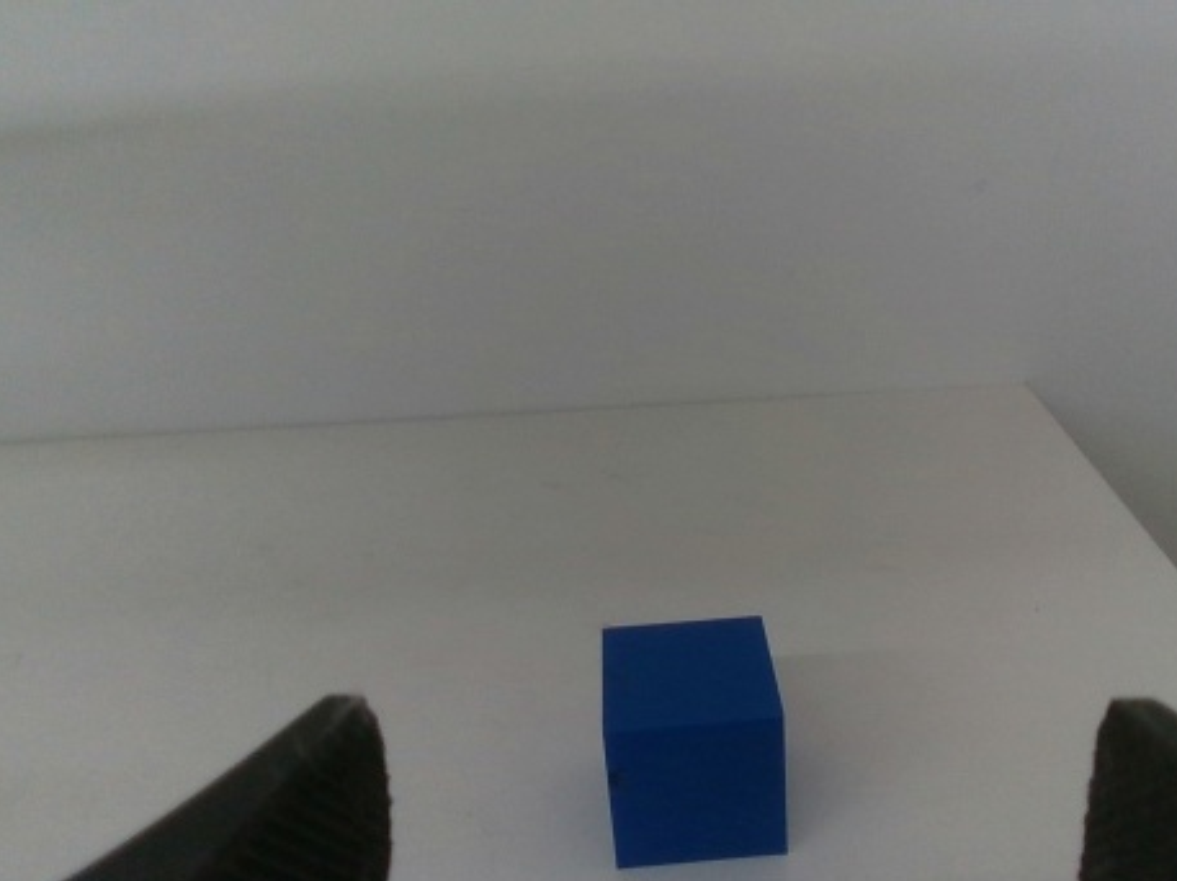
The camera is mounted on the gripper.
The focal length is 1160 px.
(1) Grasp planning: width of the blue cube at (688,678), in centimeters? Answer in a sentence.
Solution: In reality, the blue cube at (688,678) is 4.7 centimeters wide.
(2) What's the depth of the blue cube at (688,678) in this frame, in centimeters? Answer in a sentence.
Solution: The estimated depth of the blue cube at (688,678) from the camera is 33.2 centimeters.
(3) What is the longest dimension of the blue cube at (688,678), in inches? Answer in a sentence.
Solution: The longest side of the blue cube at (688,678) is approximately 2.6 inches.
